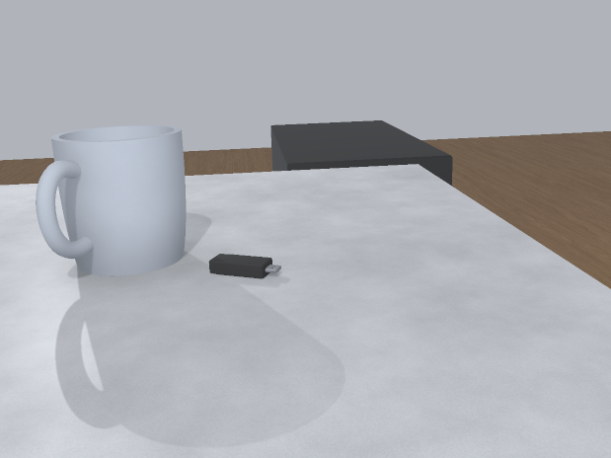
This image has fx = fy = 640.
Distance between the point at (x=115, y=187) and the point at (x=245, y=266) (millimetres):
86
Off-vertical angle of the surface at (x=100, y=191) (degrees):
1
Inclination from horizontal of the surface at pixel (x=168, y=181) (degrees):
89
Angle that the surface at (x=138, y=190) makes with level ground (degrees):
89
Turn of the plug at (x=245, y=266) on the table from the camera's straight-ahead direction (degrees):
70
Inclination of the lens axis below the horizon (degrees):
16
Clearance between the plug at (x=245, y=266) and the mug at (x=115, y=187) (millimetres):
29
